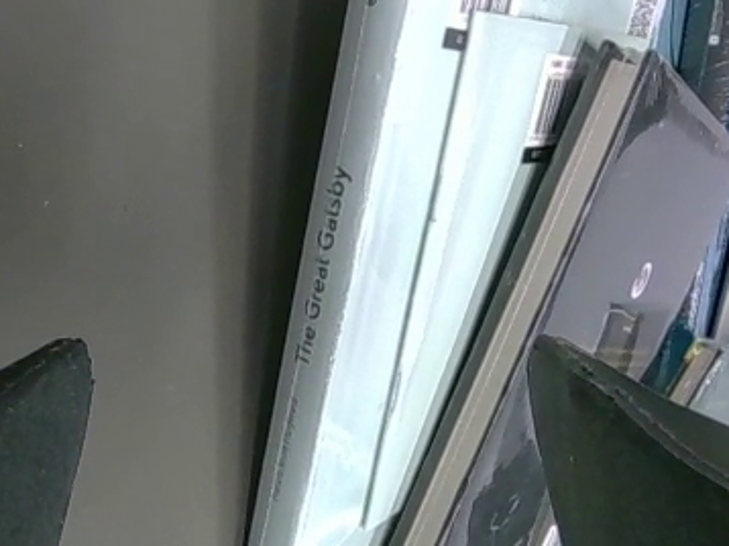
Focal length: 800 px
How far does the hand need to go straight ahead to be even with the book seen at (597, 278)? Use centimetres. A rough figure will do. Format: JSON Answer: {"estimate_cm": 8}
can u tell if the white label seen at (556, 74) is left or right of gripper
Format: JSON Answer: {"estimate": "right"}
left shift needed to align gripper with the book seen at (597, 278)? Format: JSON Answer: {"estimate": false}
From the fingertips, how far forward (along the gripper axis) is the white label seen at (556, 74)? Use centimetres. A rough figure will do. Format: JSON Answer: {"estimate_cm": 11}
